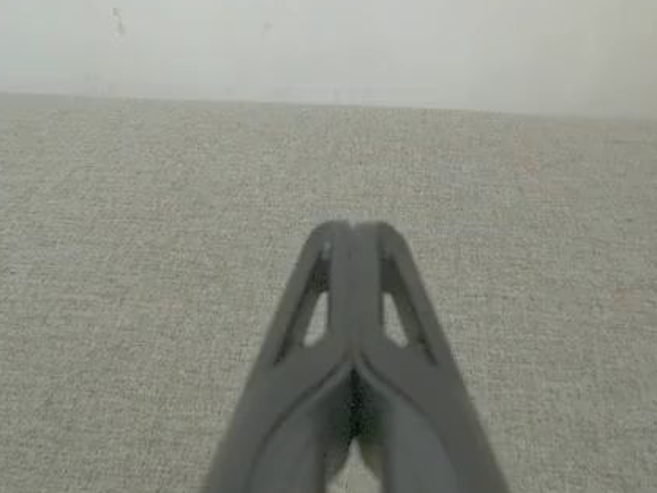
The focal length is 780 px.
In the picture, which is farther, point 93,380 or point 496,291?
point 496,291

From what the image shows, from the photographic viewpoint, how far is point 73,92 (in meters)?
0.593

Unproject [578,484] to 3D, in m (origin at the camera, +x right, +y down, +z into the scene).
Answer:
(0.071, 0.067, 0.229)

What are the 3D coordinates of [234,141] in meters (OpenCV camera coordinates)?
(-0.047, -0.052, 0.387)

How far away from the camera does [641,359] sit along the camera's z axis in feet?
0.870

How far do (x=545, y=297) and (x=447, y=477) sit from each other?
9.16 inches

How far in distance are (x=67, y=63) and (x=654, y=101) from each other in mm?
430

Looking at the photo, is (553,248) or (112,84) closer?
(553,248)

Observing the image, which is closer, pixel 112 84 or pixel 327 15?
pixel 327 15

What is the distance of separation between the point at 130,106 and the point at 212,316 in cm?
18.9

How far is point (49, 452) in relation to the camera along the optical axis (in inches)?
9.36

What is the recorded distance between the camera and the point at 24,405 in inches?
9.85

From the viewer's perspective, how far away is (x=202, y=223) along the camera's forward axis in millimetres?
325

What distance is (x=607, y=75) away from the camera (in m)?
0.525

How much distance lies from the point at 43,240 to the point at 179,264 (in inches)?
2.29

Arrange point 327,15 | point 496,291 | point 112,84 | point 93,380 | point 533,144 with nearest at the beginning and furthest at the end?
point 93,380
point 496,291
point 533,144
point 327,15
point 112,84

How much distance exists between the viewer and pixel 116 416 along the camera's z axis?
9.73 inches

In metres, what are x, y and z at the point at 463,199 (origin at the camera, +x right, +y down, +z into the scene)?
(0.059, -0.021, 0.341)

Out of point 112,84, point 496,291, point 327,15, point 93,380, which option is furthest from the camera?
point 112,84

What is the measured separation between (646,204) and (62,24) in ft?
1.386

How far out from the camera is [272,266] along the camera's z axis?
0.303 metres

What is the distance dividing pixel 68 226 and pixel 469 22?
31.2cm

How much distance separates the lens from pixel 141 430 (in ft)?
0.799
